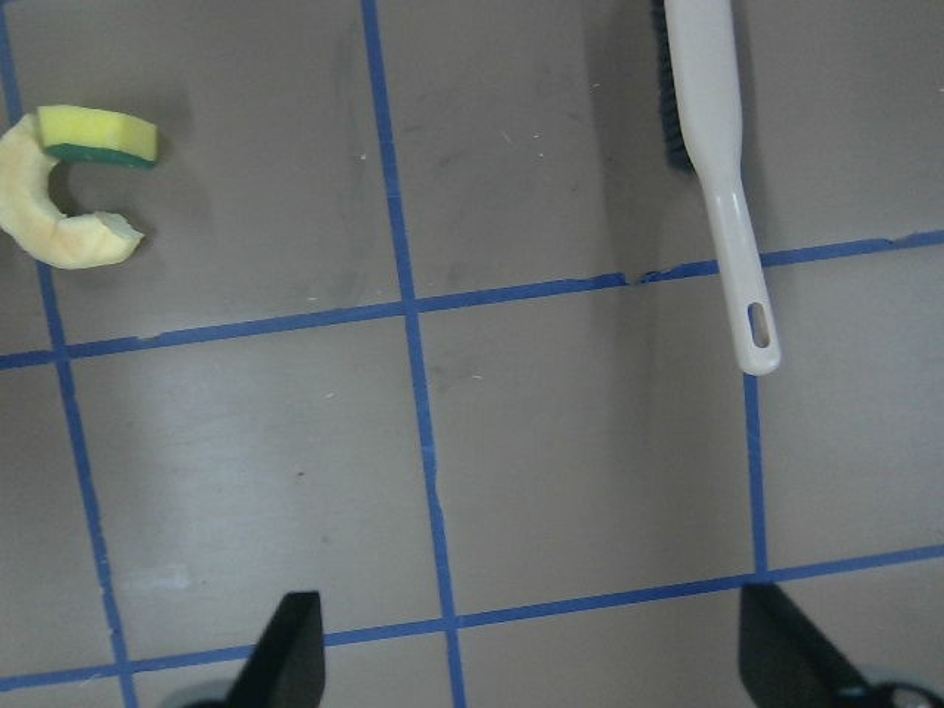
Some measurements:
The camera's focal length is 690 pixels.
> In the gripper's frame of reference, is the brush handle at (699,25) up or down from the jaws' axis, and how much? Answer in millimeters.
Up: 230 mm.
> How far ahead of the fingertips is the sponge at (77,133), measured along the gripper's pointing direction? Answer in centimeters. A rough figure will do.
26 cm.
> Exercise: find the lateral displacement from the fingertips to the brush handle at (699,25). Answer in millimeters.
Right: 121 mm.
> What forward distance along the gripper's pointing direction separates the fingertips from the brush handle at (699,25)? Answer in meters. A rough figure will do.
0.28 m.
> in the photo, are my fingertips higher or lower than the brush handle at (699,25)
Lower.
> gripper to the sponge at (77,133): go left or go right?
Left.
